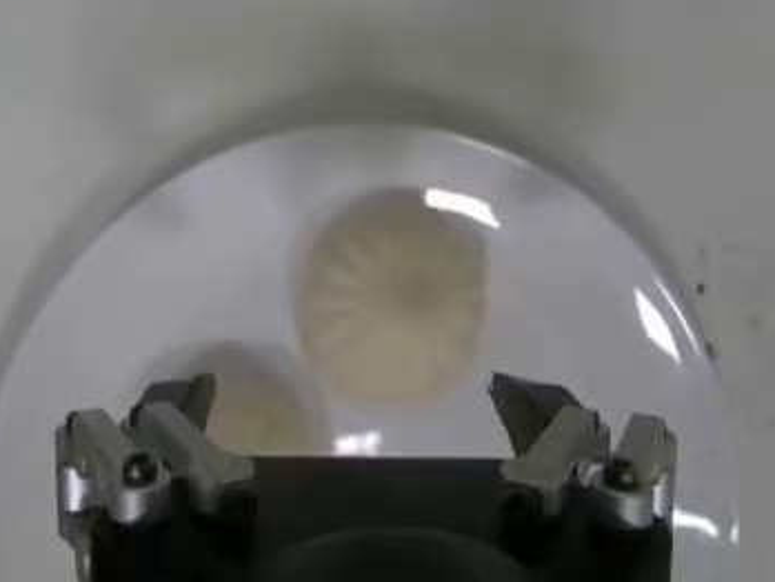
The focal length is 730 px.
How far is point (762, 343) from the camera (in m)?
0.328
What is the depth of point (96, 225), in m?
0.299
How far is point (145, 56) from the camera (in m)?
0.307
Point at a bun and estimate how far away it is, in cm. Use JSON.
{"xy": [391, 294], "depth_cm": 29.9}
